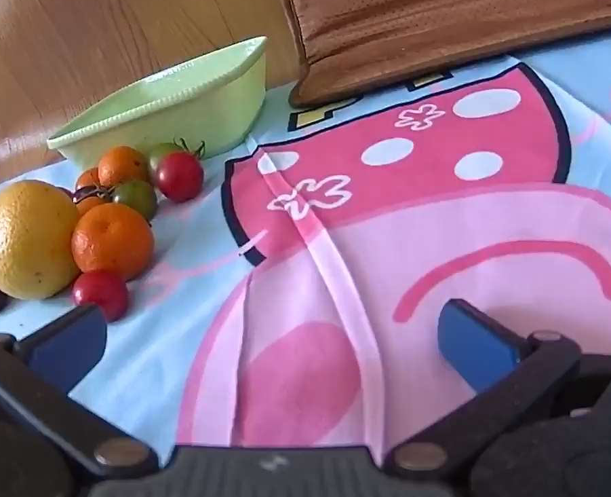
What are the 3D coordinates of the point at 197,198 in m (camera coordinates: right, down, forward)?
(-0.064, -0.029, 0.296)

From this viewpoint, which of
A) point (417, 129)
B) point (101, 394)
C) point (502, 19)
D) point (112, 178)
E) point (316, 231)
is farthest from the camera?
point (502, 19)

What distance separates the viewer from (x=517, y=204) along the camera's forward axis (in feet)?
0.617

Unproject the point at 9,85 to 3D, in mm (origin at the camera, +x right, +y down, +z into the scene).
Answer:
(-361, -191, 517)

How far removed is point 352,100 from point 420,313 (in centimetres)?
22.0

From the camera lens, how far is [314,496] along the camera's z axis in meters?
0.055

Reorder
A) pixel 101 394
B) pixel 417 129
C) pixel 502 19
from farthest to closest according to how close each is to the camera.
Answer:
pixel 502 19 > pixel 417 129 > pixel 101 394

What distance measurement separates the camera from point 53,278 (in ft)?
0.787

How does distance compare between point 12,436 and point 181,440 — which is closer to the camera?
point 12,436

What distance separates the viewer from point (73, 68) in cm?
50.6

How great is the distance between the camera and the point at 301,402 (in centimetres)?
15.2

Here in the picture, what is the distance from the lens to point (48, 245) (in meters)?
0.233

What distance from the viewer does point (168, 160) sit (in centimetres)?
29.6

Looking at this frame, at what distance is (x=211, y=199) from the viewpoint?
0.915 feet

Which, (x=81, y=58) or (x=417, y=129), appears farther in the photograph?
(x=81, y=58)

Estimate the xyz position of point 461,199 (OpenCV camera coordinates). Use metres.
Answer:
(0.065, -0.019, 0.204)

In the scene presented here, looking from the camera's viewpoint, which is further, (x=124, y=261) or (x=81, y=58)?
(x=81, y=58)

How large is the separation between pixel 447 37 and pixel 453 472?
38.5cm

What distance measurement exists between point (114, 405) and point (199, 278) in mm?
71

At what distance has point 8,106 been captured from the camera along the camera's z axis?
536 mm

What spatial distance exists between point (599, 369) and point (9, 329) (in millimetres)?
273

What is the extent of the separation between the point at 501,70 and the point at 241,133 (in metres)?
0.186

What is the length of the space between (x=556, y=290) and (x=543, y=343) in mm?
64
